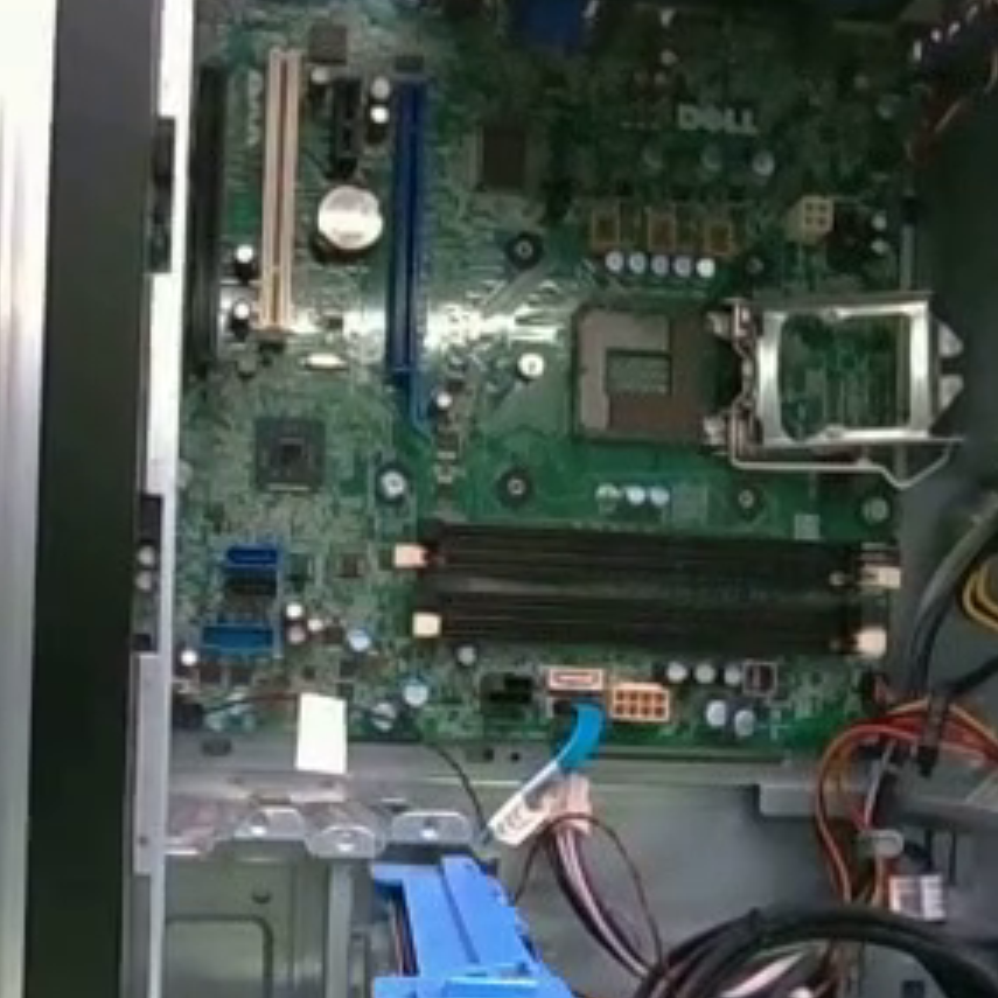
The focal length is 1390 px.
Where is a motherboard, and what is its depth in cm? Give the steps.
Pixel: (495, 225)
Endpoints: (526, 735), (563, 4)
Size in pixels = √((563 − 526)² + (735 − 4)²) = 732 px
Real size ≈ 23.7 cm
Distance from the camera = focal length × real size / size in pixels = 1390 × 23.7 / 732 = 45.0 cm
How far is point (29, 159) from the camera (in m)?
0.444
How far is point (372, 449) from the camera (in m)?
0.447
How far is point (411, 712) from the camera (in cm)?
44.7
